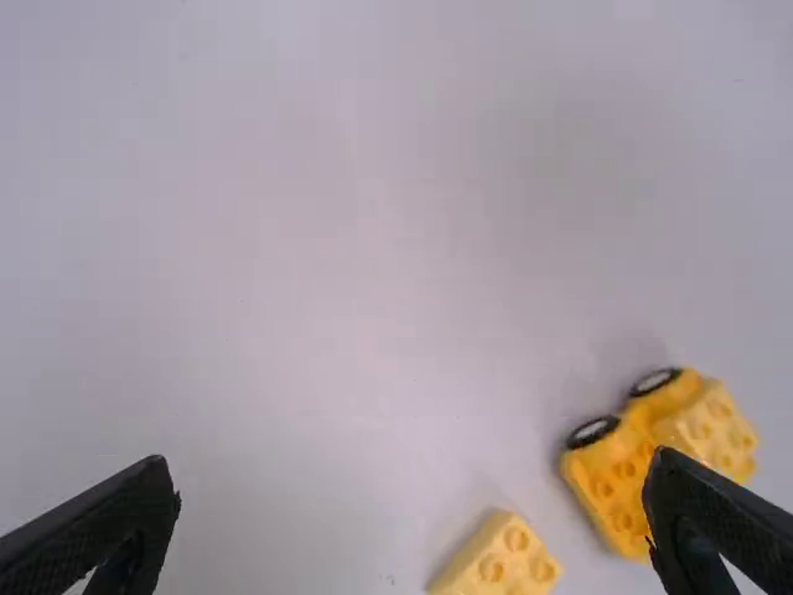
How much more forward travel do the fingers need to be level with the yellow lego block located at (709, 428)? (Unit: millimetres) Roughly is fine.
=> About 105 mm, forward only.
Exercise: find the lateral displacement from the fingertips to the yellow lego block located at (709, 428). (Unit: millimetres) Roughly is fine.
=> Just about 140 mm to the right.
